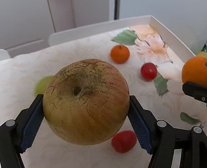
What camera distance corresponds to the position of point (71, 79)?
9.5 centimetres

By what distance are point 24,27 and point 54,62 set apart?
1.017 meters

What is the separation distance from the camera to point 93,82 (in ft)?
0.286

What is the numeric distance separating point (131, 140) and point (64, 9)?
1.146m

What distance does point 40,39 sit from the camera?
1132 mm

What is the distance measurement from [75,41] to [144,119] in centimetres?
25.4

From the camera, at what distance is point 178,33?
1.869 feet

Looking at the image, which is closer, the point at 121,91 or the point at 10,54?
the point at 121,91

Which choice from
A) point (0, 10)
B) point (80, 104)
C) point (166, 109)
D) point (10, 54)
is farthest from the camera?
point (10, 54)

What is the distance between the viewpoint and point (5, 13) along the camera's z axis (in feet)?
2.534

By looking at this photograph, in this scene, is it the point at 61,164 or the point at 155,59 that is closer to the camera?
the point at 61,164

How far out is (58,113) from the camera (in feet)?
0.271

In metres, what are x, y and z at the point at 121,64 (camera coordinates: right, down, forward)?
(0.037, -0.038, 0.262)

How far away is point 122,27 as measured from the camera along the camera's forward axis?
31.0 cm

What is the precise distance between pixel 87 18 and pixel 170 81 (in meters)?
0.536

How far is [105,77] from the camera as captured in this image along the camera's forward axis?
0.090 m

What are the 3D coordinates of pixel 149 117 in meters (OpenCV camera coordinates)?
(0.033, 0.024, 0.089)

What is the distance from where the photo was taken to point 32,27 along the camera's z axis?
0.997 meters

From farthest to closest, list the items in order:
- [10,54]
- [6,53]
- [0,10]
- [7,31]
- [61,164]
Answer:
[10,54]
[7,31]
[0,10]
[6,53]
[61,164]

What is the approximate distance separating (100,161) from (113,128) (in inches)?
4.17

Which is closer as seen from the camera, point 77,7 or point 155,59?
point 155,59

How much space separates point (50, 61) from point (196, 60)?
26.3cm

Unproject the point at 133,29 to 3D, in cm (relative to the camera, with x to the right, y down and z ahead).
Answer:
(7.8, -13.2, 31.3)
